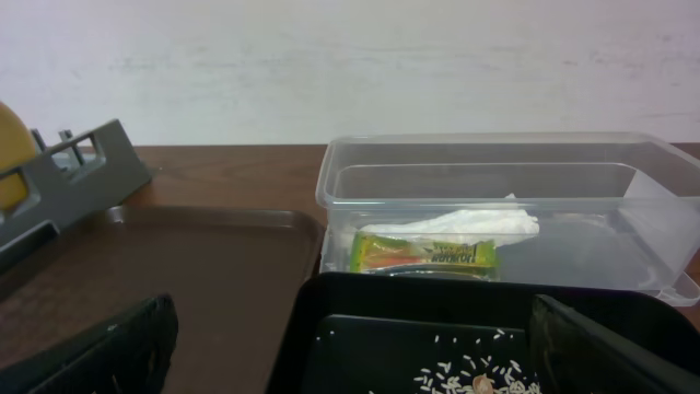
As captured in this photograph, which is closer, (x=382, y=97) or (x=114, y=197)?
(x=114, y=197)

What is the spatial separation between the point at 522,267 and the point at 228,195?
1.211 ft

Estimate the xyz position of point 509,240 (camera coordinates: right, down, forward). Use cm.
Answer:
(14.5, 4.0, 31.7)

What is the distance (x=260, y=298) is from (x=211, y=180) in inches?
10.50

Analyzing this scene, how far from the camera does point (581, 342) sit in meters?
0.07

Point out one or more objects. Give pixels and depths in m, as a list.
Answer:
- green-and-orange sachet (424, 254): 0.332 m

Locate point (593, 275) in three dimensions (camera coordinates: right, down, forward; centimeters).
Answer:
(22.0, 7.1, 31.5)

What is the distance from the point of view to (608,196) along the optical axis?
377 mm

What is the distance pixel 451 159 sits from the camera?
37.0 cm

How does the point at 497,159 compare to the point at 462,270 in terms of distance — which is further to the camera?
the point at 497,159

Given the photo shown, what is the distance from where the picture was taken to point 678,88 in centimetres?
53.1

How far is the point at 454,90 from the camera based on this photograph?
559 mm

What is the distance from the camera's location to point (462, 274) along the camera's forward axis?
0.32 metres

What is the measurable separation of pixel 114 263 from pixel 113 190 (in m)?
0.14

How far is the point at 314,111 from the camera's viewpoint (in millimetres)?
593

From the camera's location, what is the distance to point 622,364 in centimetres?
6.4

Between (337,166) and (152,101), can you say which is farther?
(152,101)

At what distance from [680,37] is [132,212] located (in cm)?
78.0
